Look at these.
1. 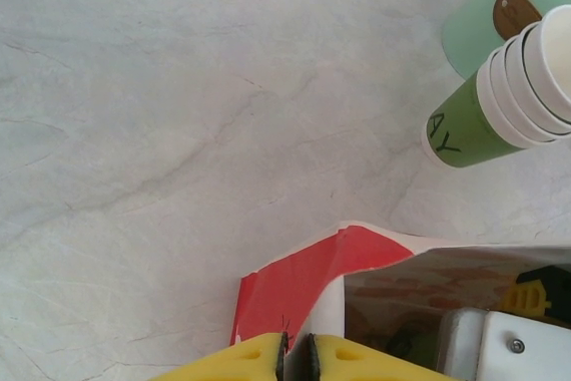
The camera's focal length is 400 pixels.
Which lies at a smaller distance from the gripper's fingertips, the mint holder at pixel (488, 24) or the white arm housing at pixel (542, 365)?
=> white arm housing
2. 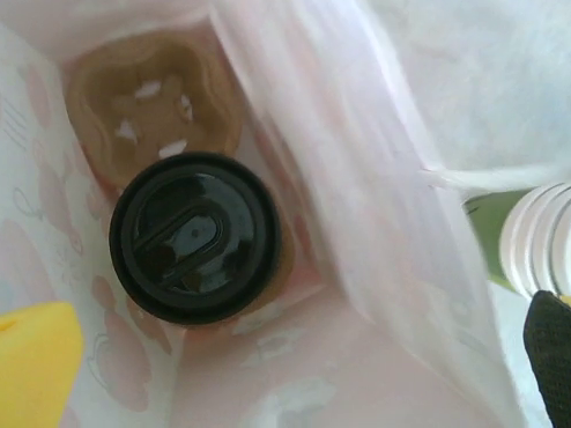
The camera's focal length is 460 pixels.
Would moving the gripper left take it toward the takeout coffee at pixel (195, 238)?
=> Yes
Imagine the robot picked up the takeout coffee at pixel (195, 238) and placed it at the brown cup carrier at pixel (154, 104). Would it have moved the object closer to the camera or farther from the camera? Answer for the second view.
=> farther
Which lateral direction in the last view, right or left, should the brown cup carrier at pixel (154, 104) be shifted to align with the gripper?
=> right
